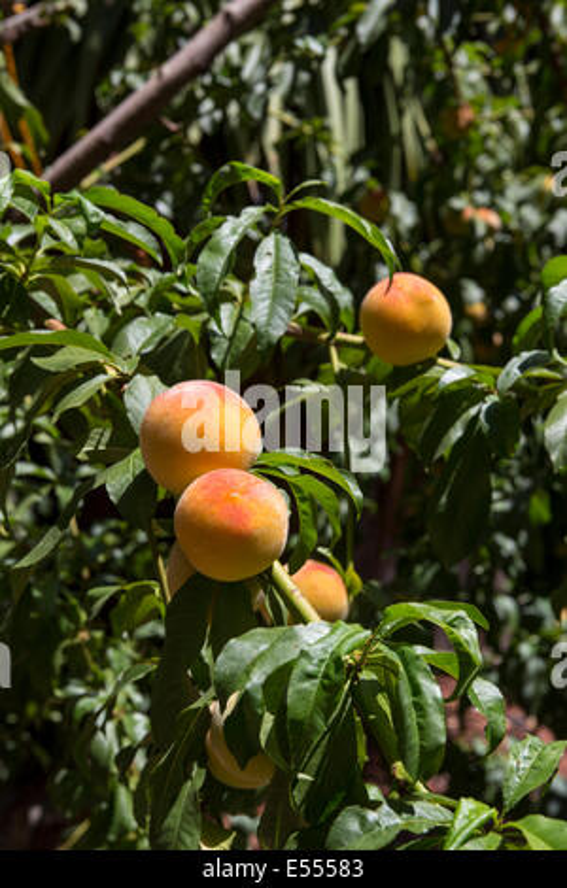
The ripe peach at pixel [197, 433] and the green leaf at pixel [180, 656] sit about 13.3cm from each other.
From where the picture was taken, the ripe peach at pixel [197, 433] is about 94.6cm away.
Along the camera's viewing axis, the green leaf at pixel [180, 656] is 92.4cm out.
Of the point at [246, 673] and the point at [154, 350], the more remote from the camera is the point at [154, 350].
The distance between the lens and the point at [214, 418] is 95.3cm.
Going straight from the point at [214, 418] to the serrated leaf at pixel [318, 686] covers 19.7cm.
